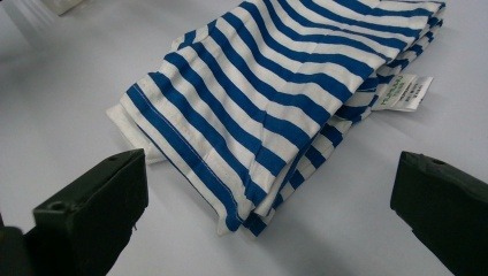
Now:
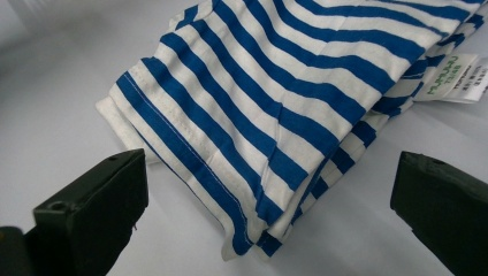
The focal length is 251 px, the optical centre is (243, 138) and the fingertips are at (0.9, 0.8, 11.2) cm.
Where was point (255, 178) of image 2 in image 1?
[244, 171]
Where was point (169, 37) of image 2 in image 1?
[172, 56]
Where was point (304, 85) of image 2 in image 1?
[284, 96]
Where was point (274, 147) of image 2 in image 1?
[259, 145]
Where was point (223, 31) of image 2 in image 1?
[217, 52]
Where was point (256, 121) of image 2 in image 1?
[244, 125]
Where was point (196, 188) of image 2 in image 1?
[194, 180]
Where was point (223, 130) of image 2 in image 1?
[218, 132]
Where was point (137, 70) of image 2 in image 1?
[145, 82]
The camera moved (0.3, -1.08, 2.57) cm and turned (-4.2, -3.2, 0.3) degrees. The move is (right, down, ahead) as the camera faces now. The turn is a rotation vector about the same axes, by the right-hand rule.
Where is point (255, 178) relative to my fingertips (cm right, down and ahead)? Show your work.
Match in image 1: (244, 171)
Lens distortion: small
Corrected for the turn = (244, 171) rotated by (4.2, 3.2, -0.3) degrees = (258, 152)
Parallax in y = 152 - 178 = -26 px
Pixels from centre = 152 - 138 = 14 px
Depth = (focal length · move down - pixels from centre · move ahead) / parallax = (251 · (-1.08) - 14 · 2.57) / (-26) = (-271.08 - 35.98) / (-26) = -307.06 / (-26) = 11.8 cm
Right of the camera = (x - centre x) · depth / focal length = (255 - 243) · 11.8 / 251 = 0.6 cm
Down from the camera = (y - centre y) · depth / focal length = (178 - 138) · 11.8 / 251 = 1.9 cm
From the fingertips = (right, down, depth) - fingertips = (0.6, 1.9, 11.8) - (0.9, 0.8, 11.2) = (-0.3, 1.1, 0.6) cm
If I closed now, would that point be between the fingertips? maybe
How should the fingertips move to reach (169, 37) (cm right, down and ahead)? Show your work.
Match in image 1: (172, 56)
Lens distortion: small
Corrected for the turn = (172, 56) rotated by (4.2, 3.2, -0.3) degrees = (185, 37)
Parallax in x = 185 - 169 = 16 px
Pixels from centre = 185 - 243 = -58 px
Depth = (focal length · move right - pixels from centre · move ahead) / parallax = (251 · 0.3 - (-58) · 2.57) / 16 = (75.3 - (-149.06)) / 16 = 224.36 / 16 = 14.0 cm
Right of the camera = (x - centre x) · depth / focal length = (169 - 243) · 14.0 / 251 = -4.1 cm
Down from the camera = (y - centre y) · depth / focal length = (37 - 138) · 14.0 / 251 = -5.6 cm
From the fingertips = (right, down, depth) - fingertips = (-4.1, -5.6, 14.0) - (0.9, 0.8, 11.2) = (-5.0, -6.4, 2.8) cm
If I closed now, would that point be between the fingertips? no
